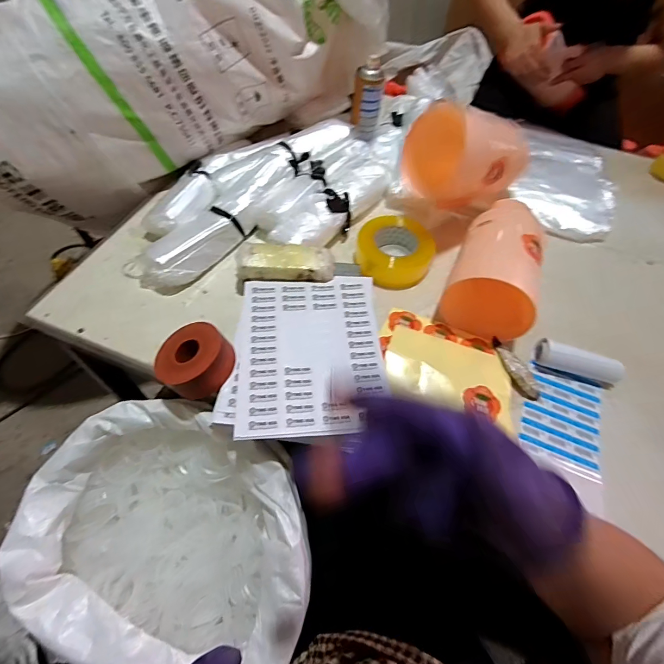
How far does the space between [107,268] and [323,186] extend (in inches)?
16.76

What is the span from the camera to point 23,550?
0.476 m

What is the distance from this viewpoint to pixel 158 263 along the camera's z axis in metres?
0.616

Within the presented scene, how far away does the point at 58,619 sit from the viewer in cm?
44.8

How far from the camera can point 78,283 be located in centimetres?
64.7

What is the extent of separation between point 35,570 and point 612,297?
3.323ft

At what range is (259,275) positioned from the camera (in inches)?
24.47

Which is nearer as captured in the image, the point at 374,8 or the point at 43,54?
the point at 43,54

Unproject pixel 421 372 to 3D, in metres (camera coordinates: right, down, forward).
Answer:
(0.134, 0.060, 0.566)

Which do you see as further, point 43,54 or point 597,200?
point 597,200

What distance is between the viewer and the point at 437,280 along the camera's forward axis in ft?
2.271

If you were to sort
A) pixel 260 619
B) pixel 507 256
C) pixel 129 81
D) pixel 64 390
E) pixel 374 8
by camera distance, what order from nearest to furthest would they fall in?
pixel 260 619 < pixel 507 256 < pixel 129 81 < pixel 374 8 < pixel 64 390

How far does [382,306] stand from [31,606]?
24.36 inches

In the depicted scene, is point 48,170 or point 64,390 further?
point 64,390

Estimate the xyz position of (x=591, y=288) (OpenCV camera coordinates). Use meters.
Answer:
(0.518, -0.086, 0.759)

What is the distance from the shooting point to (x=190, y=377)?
0.498 meters

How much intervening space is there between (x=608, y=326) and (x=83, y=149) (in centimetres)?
102.1

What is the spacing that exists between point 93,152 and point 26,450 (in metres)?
0.884

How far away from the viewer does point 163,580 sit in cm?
54.4

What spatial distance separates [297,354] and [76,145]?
0.546 metres

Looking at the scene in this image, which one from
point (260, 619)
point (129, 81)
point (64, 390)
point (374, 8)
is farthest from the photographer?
point (64, 390)

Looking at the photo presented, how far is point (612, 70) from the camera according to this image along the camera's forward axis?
1.004m

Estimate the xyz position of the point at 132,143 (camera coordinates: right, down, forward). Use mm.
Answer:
(-371, -351, 707)
